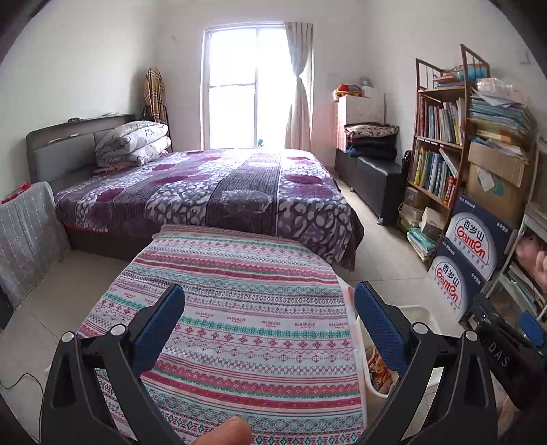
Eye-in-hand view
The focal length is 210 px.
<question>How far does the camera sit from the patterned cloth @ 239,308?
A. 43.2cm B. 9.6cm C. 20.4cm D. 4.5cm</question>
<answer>A</answer>
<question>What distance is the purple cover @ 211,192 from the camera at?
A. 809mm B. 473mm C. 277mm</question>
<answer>A</answer>
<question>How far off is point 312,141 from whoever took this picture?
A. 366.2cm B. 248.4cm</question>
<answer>B</answer>
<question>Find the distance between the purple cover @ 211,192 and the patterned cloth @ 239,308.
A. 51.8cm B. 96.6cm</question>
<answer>A</answer>
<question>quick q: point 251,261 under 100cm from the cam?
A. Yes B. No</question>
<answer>A</answer>
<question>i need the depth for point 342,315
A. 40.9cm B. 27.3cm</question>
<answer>A</answer>
